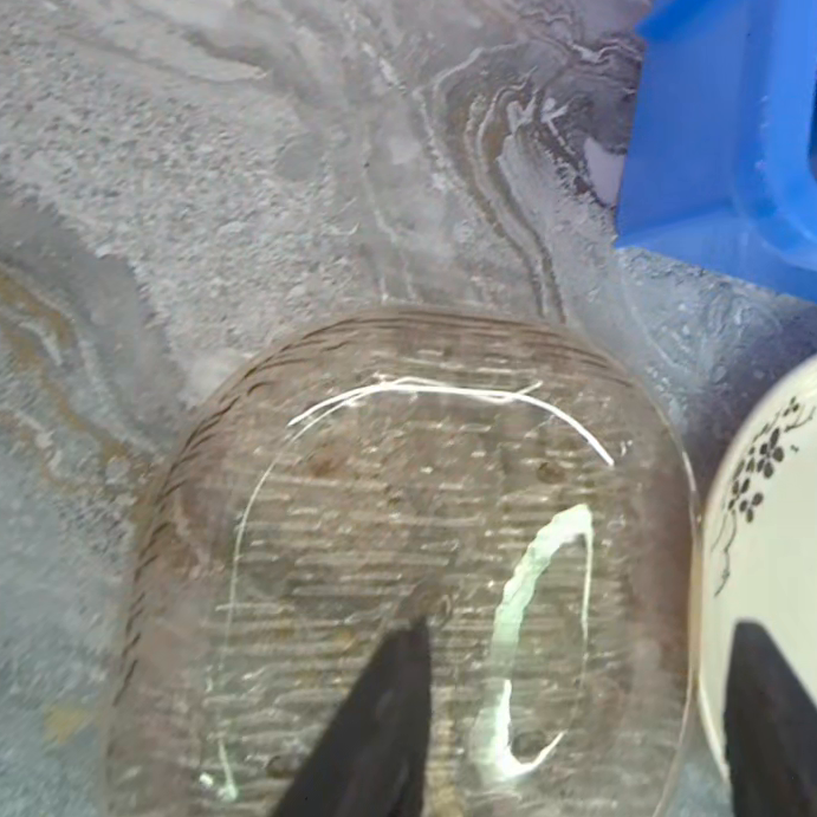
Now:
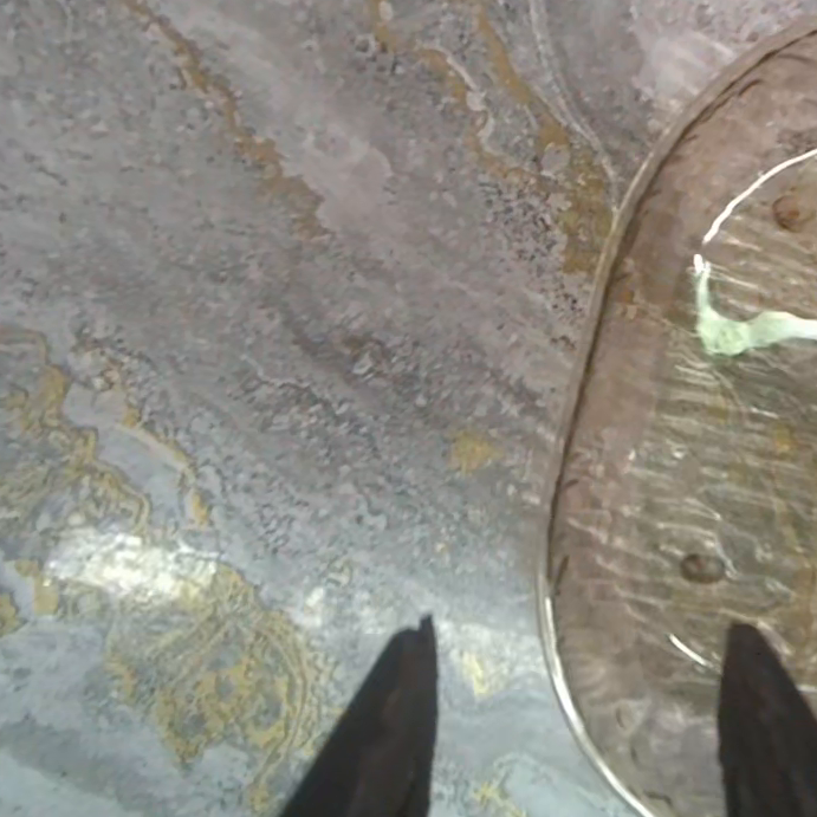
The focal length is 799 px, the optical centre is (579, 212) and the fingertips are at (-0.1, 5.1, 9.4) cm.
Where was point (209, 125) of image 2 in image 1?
out of view
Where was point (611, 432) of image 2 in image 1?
[190, 672]
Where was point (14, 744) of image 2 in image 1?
out of view
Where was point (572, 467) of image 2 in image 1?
[145, 709]
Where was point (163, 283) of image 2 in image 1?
out of view
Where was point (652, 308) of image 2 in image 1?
[216, 563]
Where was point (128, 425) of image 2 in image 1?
out of view
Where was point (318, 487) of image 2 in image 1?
out of view
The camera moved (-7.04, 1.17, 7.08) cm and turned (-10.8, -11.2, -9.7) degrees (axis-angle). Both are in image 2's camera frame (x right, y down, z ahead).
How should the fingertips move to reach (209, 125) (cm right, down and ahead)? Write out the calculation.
In image 1: out of view, so can't triangulate
Depth ≈ 12.8 cm
Right of the camera = (x − centre x) × depth ÷ focal length = (209 − 579) × 12.8 ÷ 799 = -5.9 cm
Down from the camera = (y − centre y) × depth ÷ focal length = (125 − 212) × 12.8 ÷ 799 = -1.4 cm
Offset = (right, down, depth) − fingertips = (-5.9, -1.4, 12.8) − (-0.1, 5.1, 9.4) = (-5.8, -6.5, 3.4) cm
Between the fingers? no
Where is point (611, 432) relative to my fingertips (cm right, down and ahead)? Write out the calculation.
In image 1: (190, 672)
Lens distortion: small
With the camera's turn undone = (190, 672) rotated by (10.8, 11.2, 9.7) degrees = (340, 417)
Shift in x = 340 − 611 = -271 px
Pixels from centre = 340 − 579 = -239 px
Depth = (focal length × move right − pixels from centre × move ahead) ÷ shift = (799 × (-7.04) − (-239) × 7.08) ÷ (-271) = (-5624.96 − (-1692.12)) ÷ (-271) = -3932.84 ÷ (-271) = 14.5 cm
Right of the camera ≈ 0.6 cm
Down from the camera ≈ 3.7 cm
Offset = (right, down, depth) − fingertips = (0.6, 3.7, 14.5) − (-0.1, 5.1, 9.4) = (0.7, -1.4, 5.1) cm
Between the fingers? no
